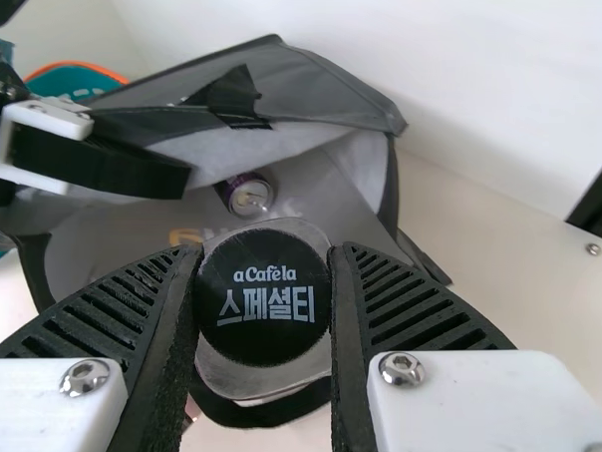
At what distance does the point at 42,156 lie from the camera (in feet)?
0.656

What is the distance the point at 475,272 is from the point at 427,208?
97 mm

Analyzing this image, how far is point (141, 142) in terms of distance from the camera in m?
0.240

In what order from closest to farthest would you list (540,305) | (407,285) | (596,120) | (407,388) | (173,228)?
(407,388), (407,285), (596,120), (540,305), (173,228)

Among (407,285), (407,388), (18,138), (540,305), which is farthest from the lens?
(540,305)

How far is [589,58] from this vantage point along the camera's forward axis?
30.8cm

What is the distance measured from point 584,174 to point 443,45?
7.34 inches

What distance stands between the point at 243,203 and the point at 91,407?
1.311ft

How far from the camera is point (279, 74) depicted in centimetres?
36.8

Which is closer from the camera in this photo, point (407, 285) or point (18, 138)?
point (407, 285)

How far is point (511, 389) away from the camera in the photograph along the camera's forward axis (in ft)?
0.198

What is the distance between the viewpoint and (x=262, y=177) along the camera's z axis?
1.485 ft

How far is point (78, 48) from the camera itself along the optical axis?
751mm

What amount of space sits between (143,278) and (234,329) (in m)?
0.026

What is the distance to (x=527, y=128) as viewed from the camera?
1.269 feet

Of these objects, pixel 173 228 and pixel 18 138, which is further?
pixel 173 228

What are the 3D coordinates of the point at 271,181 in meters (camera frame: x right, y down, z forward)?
(-0.036, -0.055, 0.482)

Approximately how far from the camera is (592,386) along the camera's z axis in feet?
1.153

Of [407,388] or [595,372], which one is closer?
[407,388]

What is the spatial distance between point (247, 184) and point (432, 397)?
0.393 m

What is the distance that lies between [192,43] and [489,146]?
52.7cm

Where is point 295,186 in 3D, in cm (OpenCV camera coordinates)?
(-0.7, -4.7, 46.6)

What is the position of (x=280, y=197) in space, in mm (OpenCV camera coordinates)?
(-25, -35, 470)
